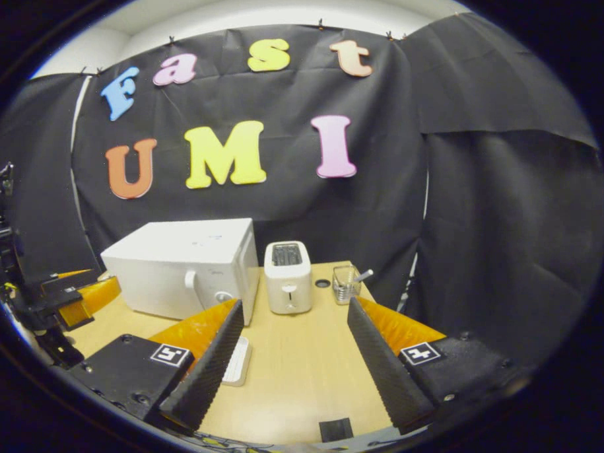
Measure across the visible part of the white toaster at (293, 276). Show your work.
Physical size ~ 11.2 cm
Opposite edges: (265, 279), (310, 275)
Size in pixels = sqrt((310 - 265)**2 + (279 - 275)**2) = 45 px
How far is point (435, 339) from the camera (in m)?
0.069
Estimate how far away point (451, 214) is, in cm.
63.8
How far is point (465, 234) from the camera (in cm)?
56.7
